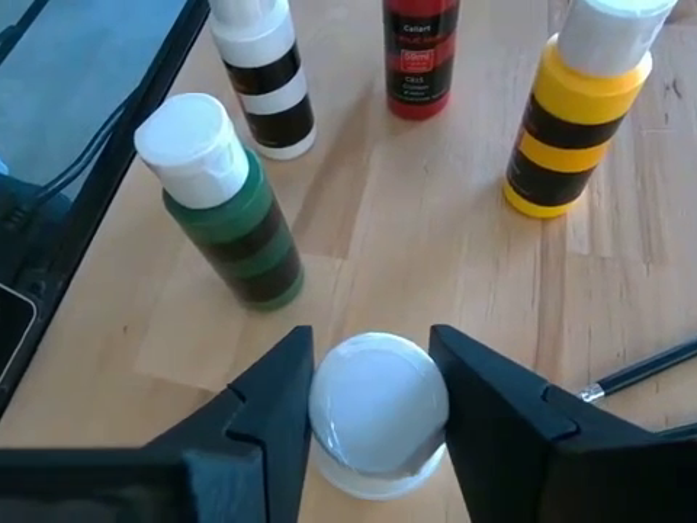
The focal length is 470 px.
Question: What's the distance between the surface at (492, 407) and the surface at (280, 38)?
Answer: 6.7in or so.

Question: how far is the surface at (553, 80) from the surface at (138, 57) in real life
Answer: About 67.7in, straight-line.

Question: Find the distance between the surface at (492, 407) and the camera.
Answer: 2.9in, roughly.

